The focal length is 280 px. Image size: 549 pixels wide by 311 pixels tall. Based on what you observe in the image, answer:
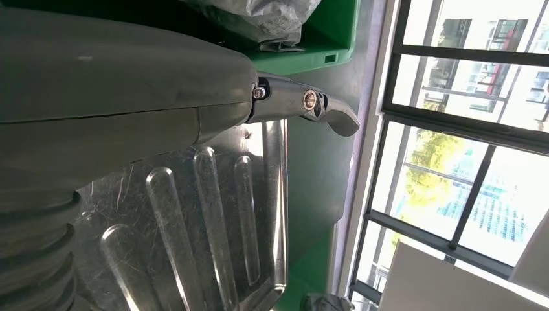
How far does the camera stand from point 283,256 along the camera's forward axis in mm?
393

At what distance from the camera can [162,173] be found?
0.231 m

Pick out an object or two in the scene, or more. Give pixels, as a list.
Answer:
- green delivery box [330, 39]
- crumpled grey parcel [272, 15]

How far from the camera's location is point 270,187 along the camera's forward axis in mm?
347
